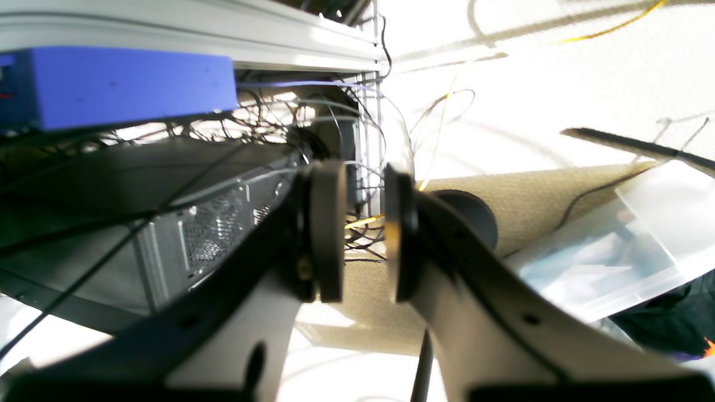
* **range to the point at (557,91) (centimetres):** 59.4
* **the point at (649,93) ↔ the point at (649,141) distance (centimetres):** 8.4
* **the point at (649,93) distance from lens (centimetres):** 54.9
